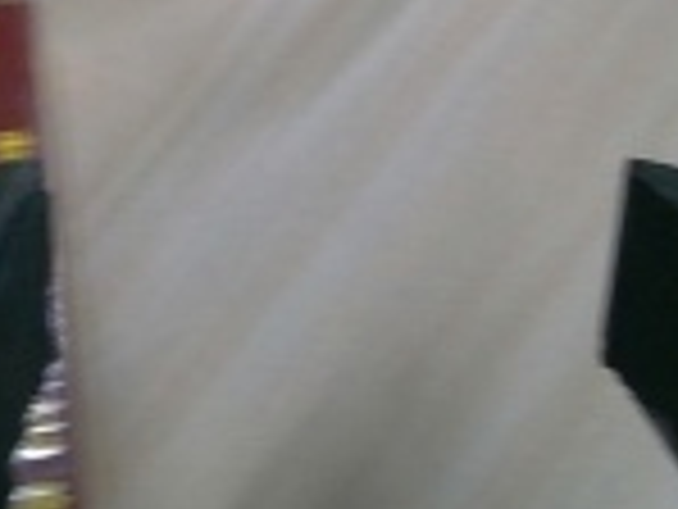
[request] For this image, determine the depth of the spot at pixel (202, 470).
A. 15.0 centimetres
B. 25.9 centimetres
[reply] A
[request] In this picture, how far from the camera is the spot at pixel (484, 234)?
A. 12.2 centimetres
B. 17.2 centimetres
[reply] B
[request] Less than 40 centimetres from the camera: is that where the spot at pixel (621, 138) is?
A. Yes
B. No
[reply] A
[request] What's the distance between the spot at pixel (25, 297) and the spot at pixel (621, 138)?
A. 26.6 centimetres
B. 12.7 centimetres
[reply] B
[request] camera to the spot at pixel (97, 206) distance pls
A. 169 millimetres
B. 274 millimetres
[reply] A
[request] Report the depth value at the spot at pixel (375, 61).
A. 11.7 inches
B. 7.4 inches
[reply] B
